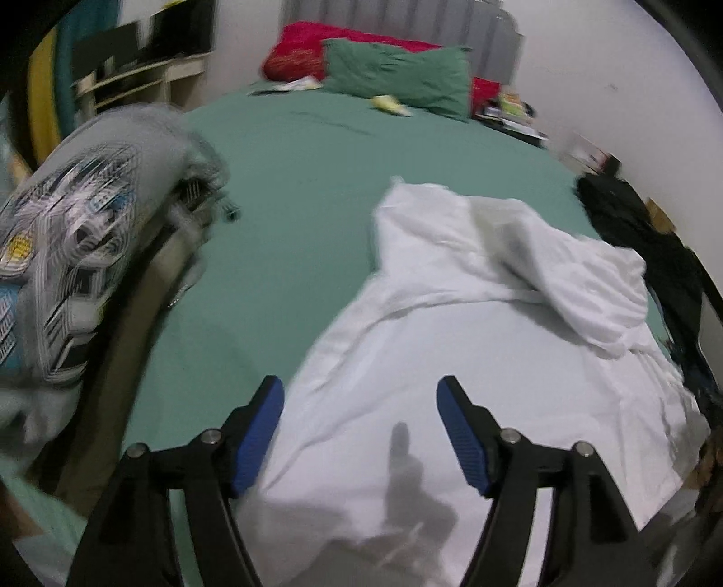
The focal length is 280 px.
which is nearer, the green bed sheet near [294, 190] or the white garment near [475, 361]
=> the white garment
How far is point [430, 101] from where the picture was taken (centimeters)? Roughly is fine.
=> 87 centimeters
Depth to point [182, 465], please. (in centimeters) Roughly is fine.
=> 6 centimeters
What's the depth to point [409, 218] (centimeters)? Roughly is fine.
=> 31 centimeters
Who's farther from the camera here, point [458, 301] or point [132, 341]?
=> point [458, 301]
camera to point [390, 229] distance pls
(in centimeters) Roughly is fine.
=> 29 centimeters
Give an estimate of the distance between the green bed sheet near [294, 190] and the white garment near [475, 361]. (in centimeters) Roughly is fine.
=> 29 centimeters
